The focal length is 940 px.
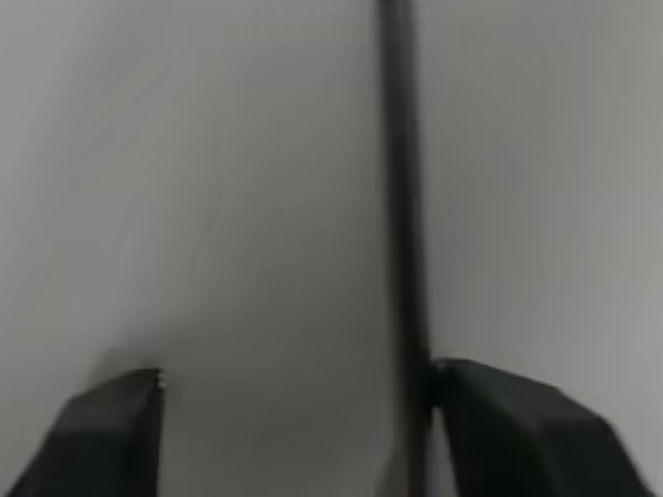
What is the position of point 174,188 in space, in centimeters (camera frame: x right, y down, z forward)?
(-1.7, -0.6, 10.0)

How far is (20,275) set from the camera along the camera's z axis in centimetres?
9.8

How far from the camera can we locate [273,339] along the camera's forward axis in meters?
0.103

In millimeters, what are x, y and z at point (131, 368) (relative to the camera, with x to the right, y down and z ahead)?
(-22, 13, 101)

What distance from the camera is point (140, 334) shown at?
10.1 cm

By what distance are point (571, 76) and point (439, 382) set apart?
37mm

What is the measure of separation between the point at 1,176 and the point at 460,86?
5.0 cm

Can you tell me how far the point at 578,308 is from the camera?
109mm

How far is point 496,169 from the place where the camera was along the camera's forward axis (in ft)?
0.346

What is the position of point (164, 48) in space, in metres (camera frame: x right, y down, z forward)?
(-0.018, -0.021, 0.098)

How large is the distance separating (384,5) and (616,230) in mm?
36

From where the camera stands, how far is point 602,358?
4.35 inches

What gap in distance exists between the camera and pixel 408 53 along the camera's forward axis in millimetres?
102

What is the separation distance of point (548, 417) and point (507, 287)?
30 mm

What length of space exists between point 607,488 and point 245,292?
0.045 metres

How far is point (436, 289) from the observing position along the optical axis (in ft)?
0.346

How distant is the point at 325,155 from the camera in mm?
102
